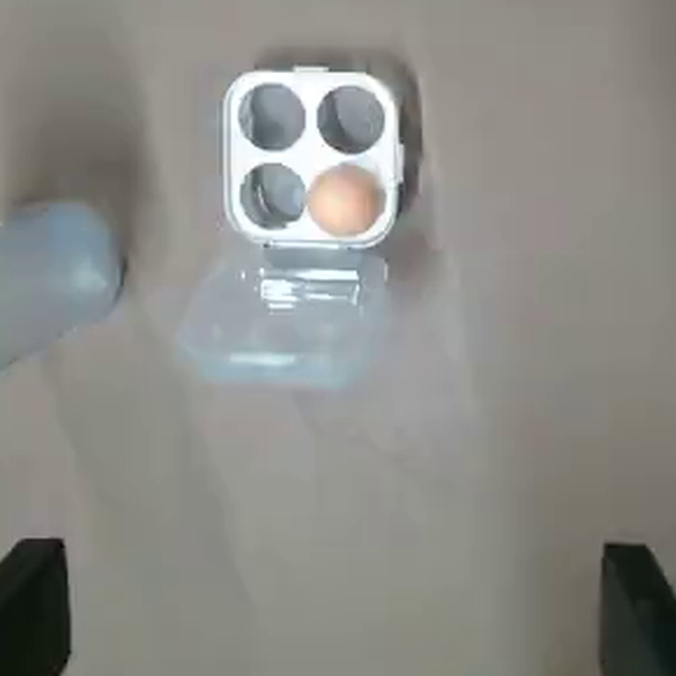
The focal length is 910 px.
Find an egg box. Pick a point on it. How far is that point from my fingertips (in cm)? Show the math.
Where the fingertips would meet: at (340, 555), depth: about 15.6 cm
Egg box: at (299, 122), depth: about 53.6 cm
Ahead = object depth - fingertip depth = 53.6 - 15.6 = 38.0 cm
Right of the fingertips: about -4.4 cm
Down from the fingertips: about -13.3 cm
Total distance = sqrt(ahead^2 + right^2 + down^2) = sqrt(38.0^2 + (-4.4)^2 + (-13.3)^2) = 40.5 cm
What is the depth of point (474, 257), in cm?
56.0
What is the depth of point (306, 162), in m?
0.527
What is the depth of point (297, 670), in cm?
63.7
